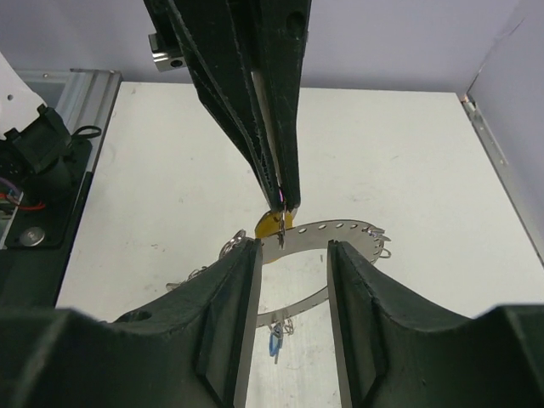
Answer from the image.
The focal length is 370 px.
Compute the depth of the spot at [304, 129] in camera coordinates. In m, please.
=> Approximately 0.69 m
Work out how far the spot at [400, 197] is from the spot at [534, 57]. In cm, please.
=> Approximately 35 cm
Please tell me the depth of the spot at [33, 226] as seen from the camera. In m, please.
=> Approximately 0.53 m
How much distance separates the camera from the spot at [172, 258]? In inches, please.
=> Approximately 21 in
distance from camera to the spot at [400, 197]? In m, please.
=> Approximately 0.61 m
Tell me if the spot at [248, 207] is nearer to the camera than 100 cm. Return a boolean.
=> True
